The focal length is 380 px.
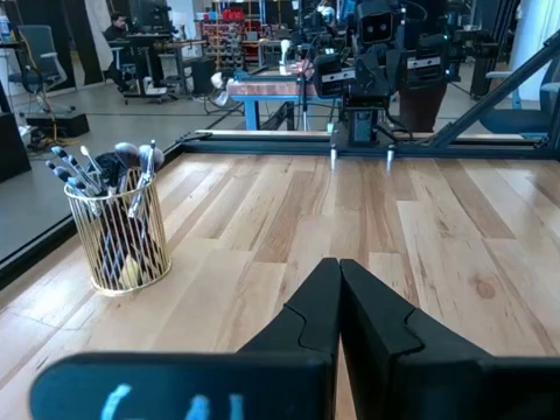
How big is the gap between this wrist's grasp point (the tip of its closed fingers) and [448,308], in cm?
26.0

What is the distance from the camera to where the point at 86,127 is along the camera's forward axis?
367.4 cm

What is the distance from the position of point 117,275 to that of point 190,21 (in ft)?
15.503

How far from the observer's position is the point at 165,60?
465.6cm

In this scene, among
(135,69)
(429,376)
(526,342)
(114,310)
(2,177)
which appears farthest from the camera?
(135,69)

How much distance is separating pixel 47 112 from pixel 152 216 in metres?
3.933

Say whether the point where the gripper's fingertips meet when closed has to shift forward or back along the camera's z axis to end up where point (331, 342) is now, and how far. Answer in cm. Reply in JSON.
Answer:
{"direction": "back", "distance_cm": 4.8}

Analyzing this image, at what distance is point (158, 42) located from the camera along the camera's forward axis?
4.443m

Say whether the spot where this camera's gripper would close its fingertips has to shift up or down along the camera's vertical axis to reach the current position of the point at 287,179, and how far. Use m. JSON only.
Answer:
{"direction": "up", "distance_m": 0.070}

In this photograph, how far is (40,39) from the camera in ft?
12.341

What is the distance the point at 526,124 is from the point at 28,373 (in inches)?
31.80

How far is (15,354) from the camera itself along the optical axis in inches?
12.25

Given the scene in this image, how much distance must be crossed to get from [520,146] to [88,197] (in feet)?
2.283

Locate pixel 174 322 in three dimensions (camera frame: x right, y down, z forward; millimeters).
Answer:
(-90, 97, 331)

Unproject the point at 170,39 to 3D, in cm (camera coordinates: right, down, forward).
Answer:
(-123.1, -194.3, 439.5)

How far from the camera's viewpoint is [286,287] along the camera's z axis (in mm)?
365

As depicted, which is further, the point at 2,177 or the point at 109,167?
the point at 2,177

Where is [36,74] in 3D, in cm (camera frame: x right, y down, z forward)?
(-228.5, -128.2, 372.8)

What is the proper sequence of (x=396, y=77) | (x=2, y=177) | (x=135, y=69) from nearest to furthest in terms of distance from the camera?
1. (x=396, y=77)
2. (x=2, y=177)
3. (x=135, y=69)

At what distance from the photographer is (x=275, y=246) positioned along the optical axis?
0.434 meters

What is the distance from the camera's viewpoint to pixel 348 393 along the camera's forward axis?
25.4 centimetres

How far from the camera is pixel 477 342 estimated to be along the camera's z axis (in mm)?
286

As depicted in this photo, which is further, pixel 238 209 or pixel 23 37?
pixel 23 37

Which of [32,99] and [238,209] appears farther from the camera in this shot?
[32,99]

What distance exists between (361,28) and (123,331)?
0.462m

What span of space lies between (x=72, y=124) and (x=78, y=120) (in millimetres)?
60

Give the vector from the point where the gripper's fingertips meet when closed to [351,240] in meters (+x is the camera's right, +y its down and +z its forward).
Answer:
(0.065, 0.016, 0.328)
